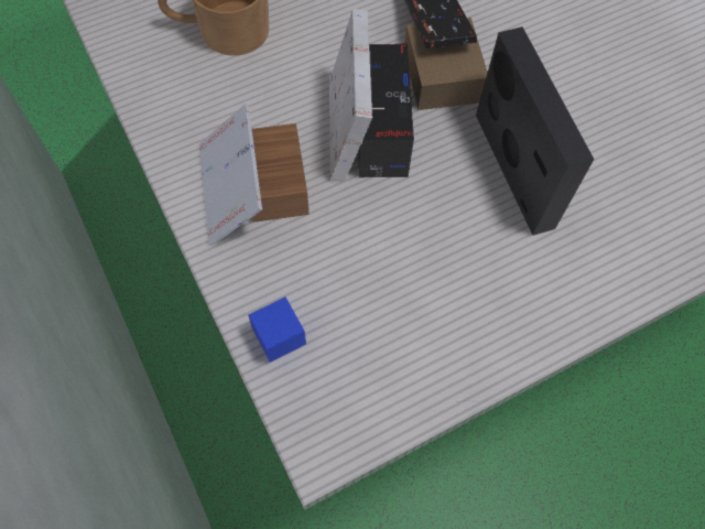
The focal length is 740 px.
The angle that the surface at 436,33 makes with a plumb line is 71 deg.
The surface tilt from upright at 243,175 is 44 deg.
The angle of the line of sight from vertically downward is 25 deg.
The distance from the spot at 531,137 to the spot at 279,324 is 0.293 meters.
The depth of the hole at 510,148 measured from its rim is 0.007 meters.
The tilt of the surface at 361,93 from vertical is 78 deg.
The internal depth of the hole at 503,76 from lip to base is 0.009 meters.
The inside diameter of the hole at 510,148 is 0.041 meters.
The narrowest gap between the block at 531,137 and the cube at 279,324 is 0.257 meters.
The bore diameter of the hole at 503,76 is 0.049 meters.
